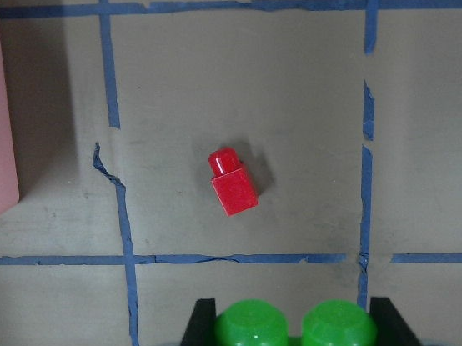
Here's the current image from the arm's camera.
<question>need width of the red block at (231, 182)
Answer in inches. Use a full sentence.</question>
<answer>For the red block at (231, 182), the width is 1.3in.</answer>
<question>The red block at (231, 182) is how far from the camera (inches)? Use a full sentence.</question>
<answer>The depth of the red block at (231, 182) is 13.5in.</answer>
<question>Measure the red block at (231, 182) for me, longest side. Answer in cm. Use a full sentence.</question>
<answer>Lengthwise, the red block at (231, 182) comes in at around 5.9cm.</answer>
